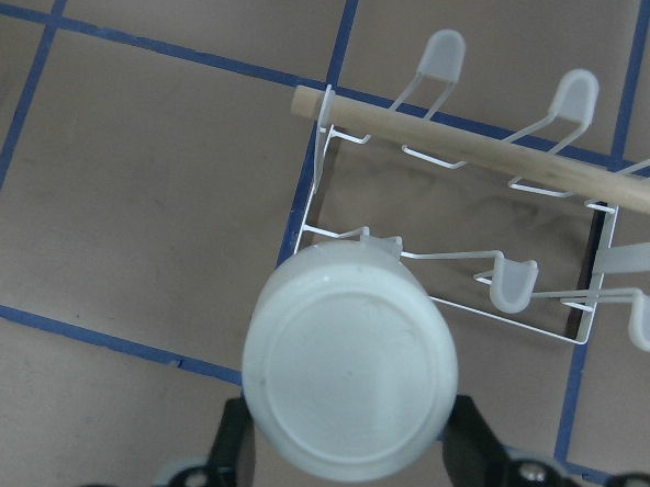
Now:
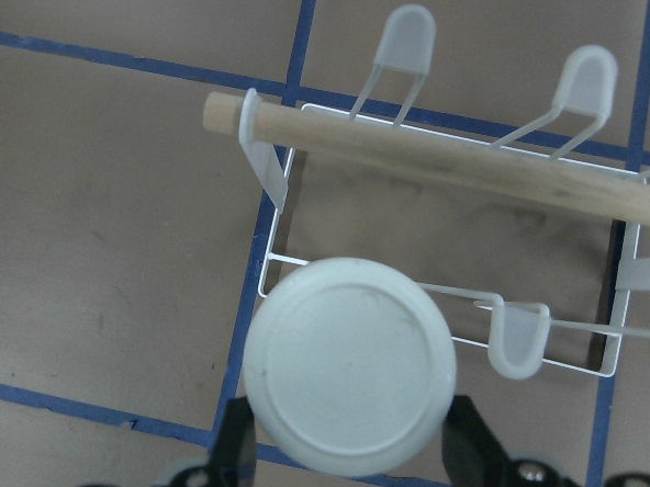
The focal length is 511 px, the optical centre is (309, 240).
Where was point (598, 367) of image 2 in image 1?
[574, 337]
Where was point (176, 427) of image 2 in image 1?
[216, 367]
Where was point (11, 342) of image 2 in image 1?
[77, 288]
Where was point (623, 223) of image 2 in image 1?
[601, 215]
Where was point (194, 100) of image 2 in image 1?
[248, 92]
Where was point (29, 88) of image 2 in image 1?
[103, 72]
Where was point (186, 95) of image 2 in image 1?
[239, 88]
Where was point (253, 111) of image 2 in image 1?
[330, 101]
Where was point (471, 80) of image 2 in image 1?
[482, 91]
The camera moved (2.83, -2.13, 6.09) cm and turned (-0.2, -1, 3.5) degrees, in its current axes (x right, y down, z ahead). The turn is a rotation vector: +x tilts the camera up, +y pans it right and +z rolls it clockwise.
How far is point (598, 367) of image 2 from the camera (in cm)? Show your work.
Same point in image 1: (574, 337)
Lens distortion: small
Corrected for the turn = (574, 337) rotated by (0.2, 1, -3.5) degrees = (591, 319)
Disparity in y = 319 - 367 = -48 px
Pixels from centre = 319 - 240 = 79 px
Depth = (focal length * move down - pixels from centre * move ahead) / disparity = (511 * (-2.13) - 79 * 6.09) / (-48) = (-1088.43 - 481.11) / (-48) = -1569.54 / (-48) = 32.7 cm
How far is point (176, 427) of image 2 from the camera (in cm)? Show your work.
Same point in image 1: (216, 367)
Lens distortion: small
Corrected for the turn = (216, 367) rotated by (0.2, 1, -3.5) degrees = (233, 370)
Disparity in x = 233 - 176 = 57 px
Pixels from centre = 233 - 309 = -76 px
Depth = (focal length * move right - pixels from centre * move ahead) / disparity = (511 * 2.83 - (-76) * 6.09) / 57 = (1446.13 - (-462.84)) / 57 = 1908.97 / 57 = 33.5 cm
